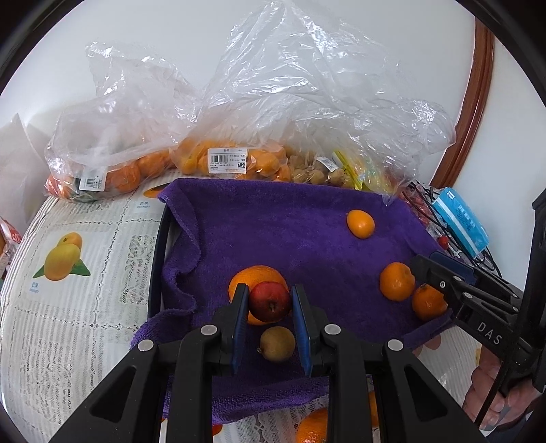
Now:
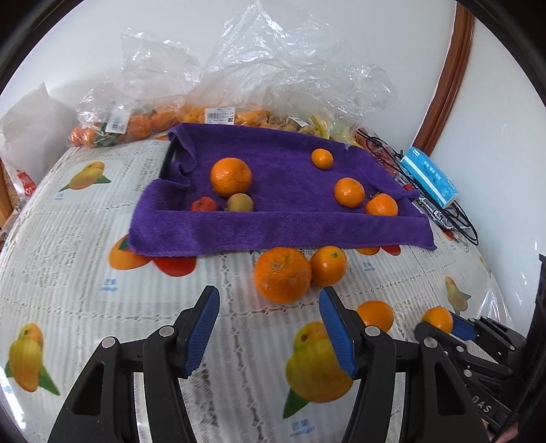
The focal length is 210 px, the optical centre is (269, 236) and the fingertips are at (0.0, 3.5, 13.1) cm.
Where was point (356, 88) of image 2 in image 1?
[419, 138]
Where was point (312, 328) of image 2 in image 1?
out of view
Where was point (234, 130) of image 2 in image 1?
[249, 188]
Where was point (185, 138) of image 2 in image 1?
[182, 208]
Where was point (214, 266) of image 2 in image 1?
[246, 426]
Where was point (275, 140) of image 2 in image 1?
[302, 198]
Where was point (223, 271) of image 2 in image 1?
[257, 429]
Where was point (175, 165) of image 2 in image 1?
[171, 275]
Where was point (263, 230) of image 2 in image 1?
[310, 394]
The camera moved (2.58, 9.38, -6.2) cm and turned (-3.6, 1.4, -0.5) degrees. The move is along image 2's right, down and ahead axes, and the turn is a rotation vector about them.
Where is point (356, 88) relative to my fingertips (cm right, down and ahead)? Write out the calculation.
Match in image 1: (419, 138)
Lens distortion: too large to triangulate
Estimated depth ≈ 20.2 cm
Right of the camera ≈ 11.2 cm
Down from the camera ≈ -19.1 cm
From the fingertips = (right, down, depth) - fingertips = (11.2, -19.1, 20.2) - (0.0, 3.5, 13.1) = (11.2, -22.6, 7.1) cm
Between the fingers? no
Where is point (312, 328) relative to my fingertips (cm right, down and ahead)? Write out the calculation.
Match in image 1: out of view, so can't triangulate
Estimated depth ≈ 14.6 cm
Right of the camera ≈ 3.3 cm
Down from the camera ≈ 7.0 cm
From the fingertips = (right, down, depth) - fingertips = (3.3, 7.0, 14.6) - (0.0, 3.5, 13.1) = (3.3, 3.5, 1.5) cm
Between the fingers? no
